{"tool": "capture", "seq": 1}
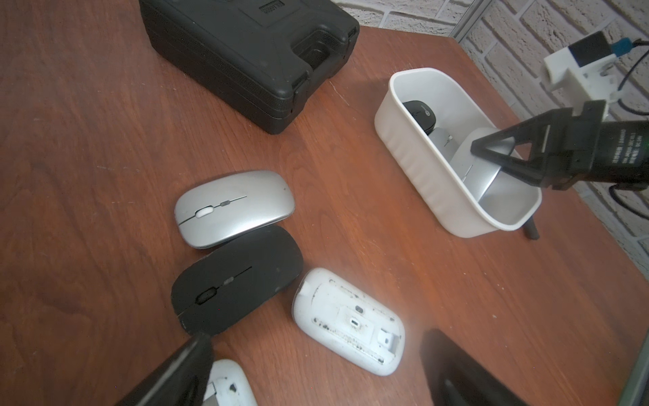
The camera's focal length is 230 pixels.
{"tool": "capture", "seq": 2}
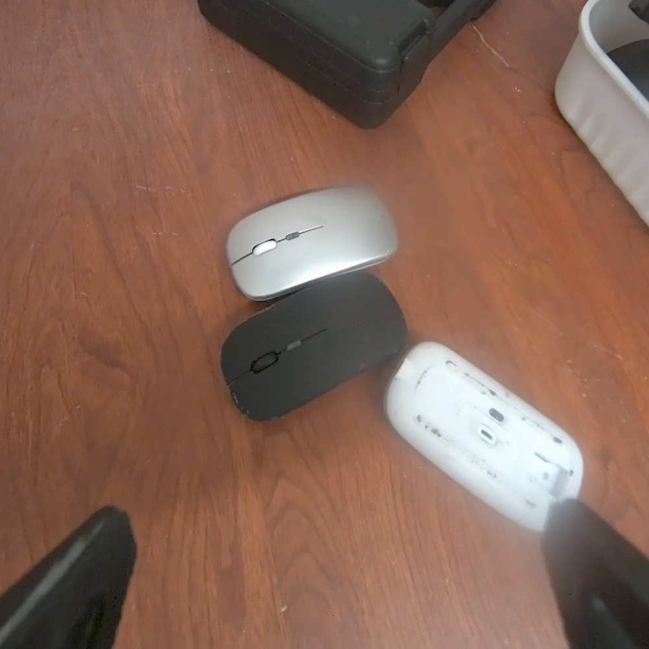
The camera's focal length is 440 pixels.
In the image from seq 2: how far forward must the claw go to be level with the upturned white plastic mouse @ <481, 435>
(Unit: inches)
Something like 4.3 inches.
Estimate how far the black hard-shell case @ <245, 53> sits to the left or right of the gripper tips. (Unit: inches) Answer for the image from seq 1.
Around 3.1 inches left.
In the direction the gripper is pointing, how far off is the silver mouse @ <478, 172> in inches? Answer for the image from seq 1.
Roughly 9.8 inches.
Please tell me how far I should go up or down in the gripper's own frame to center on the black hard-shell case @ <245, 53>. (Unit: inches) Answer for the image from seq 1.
Looks like 4.6 inches up.
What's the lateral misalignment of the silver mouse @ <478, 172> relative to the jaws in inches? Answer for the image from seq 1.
Roughly 8.9 inches right.
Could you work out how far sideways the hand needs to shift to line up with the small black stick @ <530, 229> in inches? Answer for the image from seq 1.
For the small black stick @ <530, 229>: 13.6 inches right.
